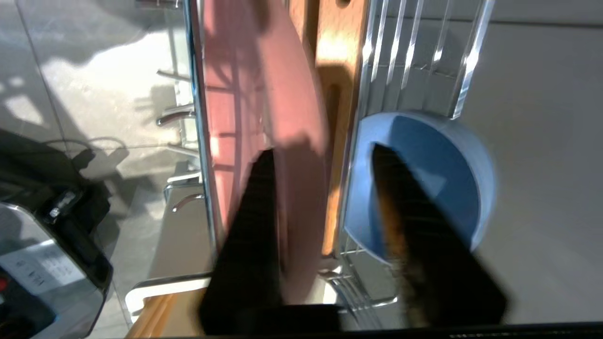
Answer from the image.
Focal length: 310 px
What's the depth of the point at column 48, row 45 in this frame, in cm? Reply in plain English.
54.6 centimeters.
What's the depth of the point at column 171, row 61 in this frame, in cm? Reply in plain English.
60.7 centimeters.
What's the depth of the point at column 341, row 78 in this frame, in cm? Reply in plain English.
19.5 centimeters.
